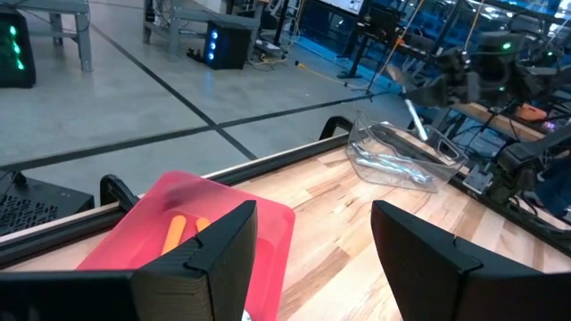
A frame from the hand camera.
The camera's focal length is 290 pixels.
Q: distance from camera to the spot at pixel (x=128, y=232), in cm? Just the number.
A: 33
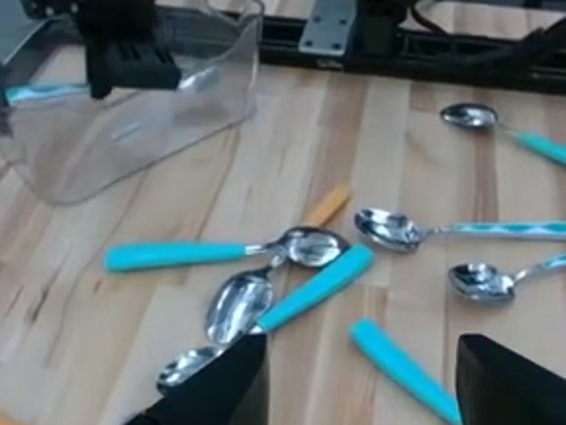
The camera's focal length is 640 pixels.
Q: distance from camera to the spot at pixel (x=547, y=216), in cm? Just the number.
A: 54
